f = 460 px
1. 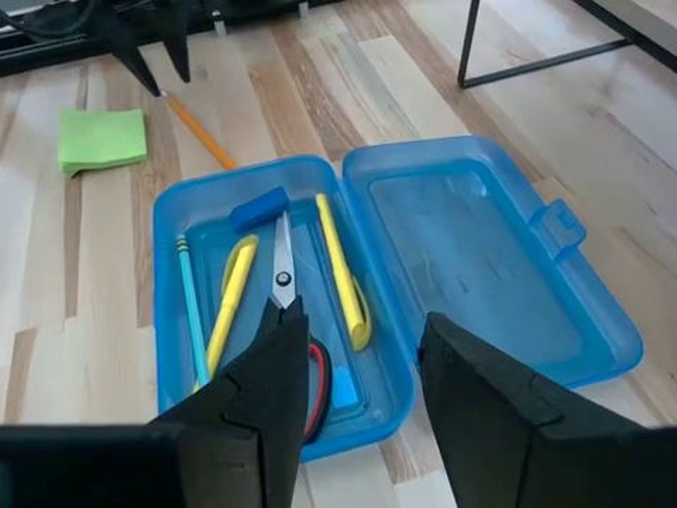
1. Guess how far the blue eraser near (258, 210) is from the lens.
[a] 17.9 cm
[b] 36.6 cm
b
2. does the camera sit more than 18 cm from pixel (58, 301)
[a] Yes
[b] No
a
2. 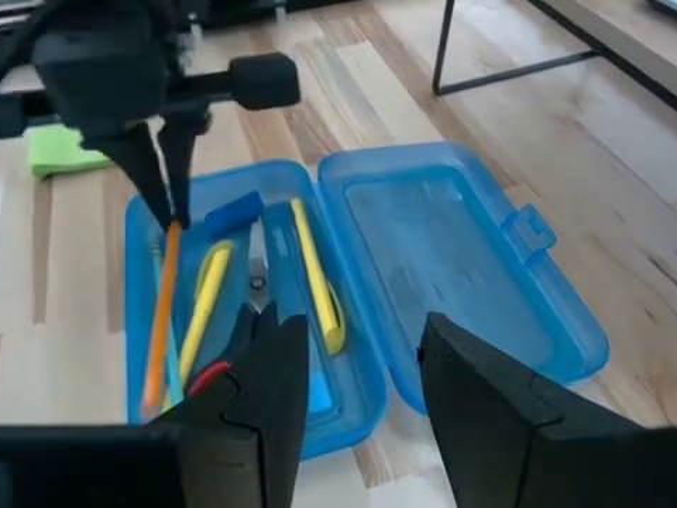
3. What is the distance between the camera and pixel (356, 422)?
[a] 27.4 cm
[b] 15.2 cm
a
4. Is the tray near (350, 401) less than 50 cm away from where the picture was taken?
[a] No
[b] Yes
b
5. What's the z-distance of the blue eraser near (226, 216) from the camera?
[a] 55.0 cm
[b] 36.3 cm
b
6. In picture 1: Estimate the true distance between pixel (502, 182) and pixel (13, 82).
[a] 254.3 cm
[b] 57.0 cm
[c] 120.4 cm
b
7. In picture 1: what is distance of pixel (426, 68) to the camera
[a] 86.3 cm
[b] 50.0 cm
b
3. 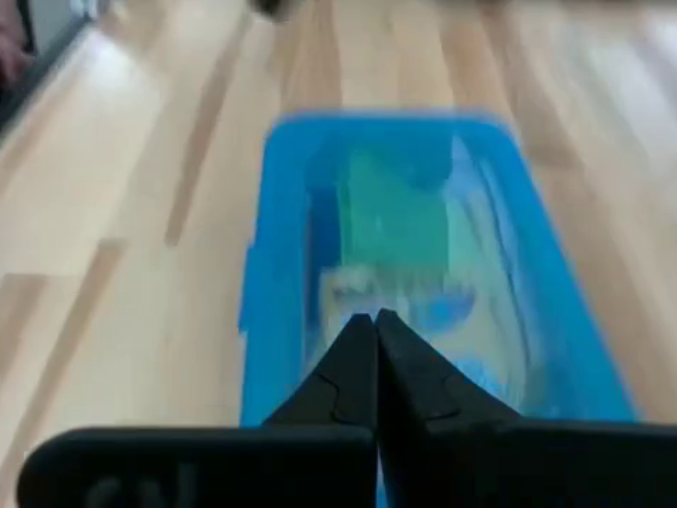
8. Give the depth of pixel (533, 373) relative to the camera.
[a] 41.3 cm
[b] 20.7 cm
b
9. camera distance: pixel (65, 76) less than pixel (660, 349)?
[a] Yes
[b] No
b
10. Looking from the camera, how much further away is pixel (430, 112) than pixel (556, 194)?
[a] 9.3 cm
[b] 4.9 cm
b
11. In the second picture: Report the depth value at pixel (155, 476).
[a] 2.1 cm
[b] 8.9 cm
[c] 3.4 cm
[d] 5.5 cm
c
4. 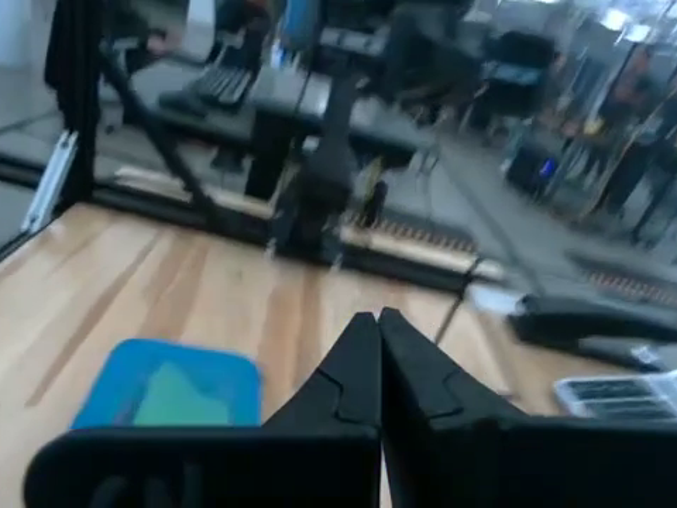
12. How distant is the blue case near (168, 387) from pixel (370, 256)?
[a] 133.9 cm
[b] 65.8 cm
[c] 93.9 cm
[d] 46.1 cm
d
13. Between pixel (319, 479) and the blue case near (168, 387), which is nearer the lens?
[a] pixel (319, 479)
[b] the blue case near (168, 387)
a
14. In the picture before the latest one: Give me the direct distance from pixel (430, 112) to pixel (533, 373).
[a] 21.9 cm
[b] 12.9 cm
a
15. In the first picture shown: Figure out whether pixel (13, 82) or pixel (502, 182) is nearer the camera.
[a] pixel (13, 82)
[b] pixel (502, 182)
b
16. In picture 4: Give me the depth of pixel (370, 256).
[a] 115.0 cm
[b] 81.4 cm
b
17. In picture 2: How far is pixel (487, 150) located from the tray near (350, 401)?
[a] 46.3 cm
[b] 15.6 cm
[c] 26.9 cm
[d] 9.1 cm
c
